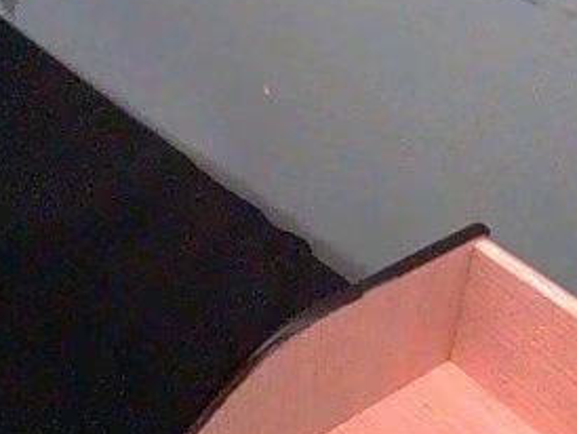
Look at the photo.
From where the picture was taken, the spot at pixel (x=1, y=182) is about 0.526 m away.
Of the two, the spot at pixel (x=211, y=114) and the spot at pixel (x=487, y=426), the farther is the spot at pixel (x=211, y=114).
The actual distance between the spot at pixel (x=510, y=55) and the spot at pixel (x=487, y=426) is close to 0.144 m.
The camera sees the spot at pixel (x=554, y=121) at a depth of 0.324 m.
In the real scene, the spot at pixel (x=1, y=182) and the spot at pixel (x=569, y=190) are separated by 0.352 m, point to point.
